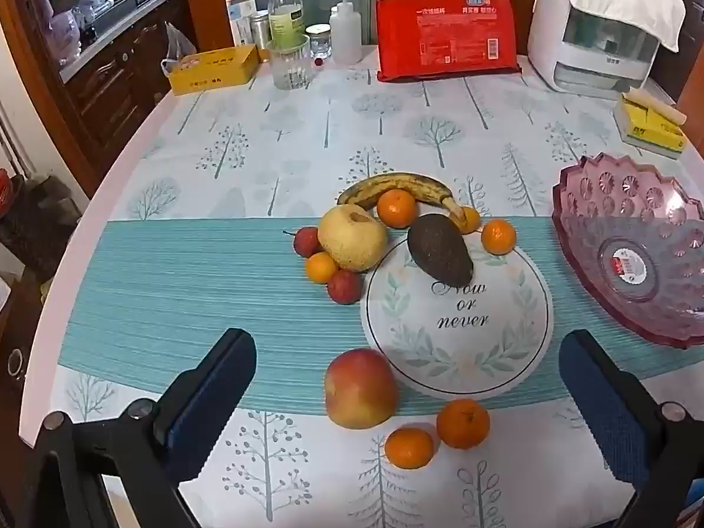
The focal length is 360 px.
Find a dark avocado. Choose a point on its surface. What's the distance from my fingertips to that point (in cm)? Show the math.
Where the fingertips would meet: at (402, 324), depth ≈ 13.1 cm
Dark avocado: at (436, 243), depth ≈ 35.0 cm
Ahead = object depth − fingertip depth = 35.0 − 13.1 = 21.9 cm
Right of the fingertips ≈ 3.2 cm
Down from the fingertips ≈ -2.1 cm
Straight-line distance = √(ahead² + right² + down²) = √(21.9² + 3.2² + (-2.1)²) = 22.2 cm
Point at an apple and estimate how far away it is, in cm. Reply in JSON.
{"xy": [361, 390], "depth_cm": 25.0}
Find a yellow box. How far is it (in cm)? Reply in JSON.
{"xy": [204, 71], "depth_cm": 59.5}
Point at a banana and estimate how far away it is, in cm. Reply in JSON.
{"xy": [429, 190], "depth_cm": 42.1}
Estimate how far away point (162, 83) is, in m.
1.47
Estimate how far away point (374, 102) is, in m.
0.59
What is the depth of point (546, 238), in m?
0.42
